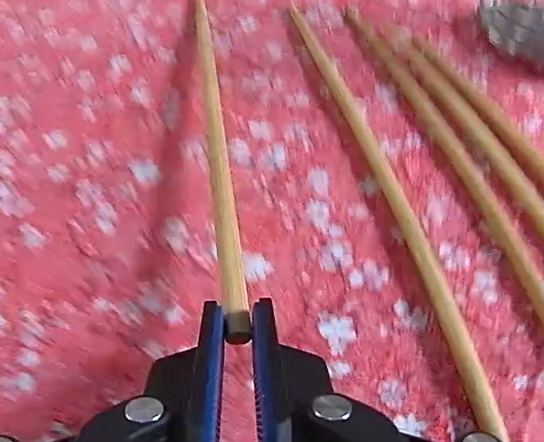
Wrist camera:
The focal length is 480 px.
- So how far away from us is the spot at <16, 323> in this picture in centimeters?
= 14.7
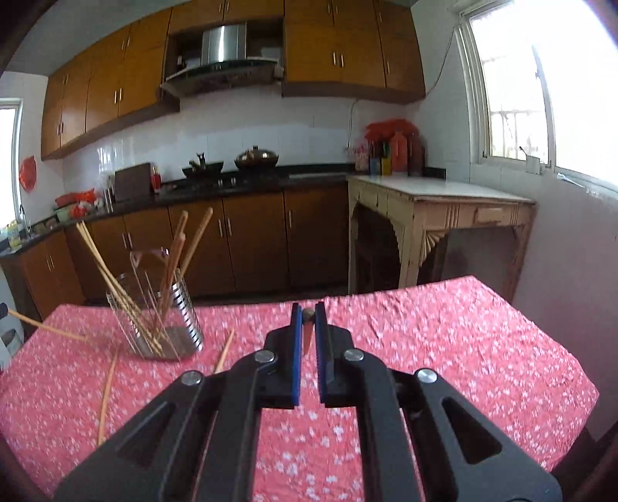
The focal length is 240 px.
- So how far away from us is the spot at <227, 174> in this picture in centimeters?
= 159.3
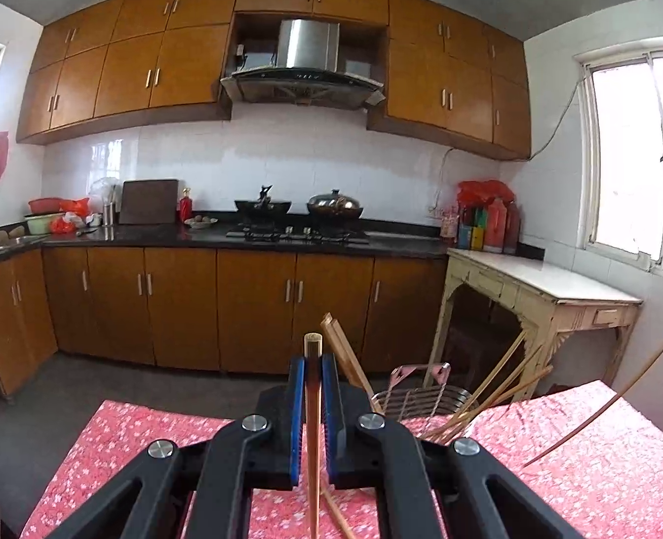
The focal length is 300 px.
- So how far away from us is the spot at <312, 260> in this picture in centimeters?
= 141.2
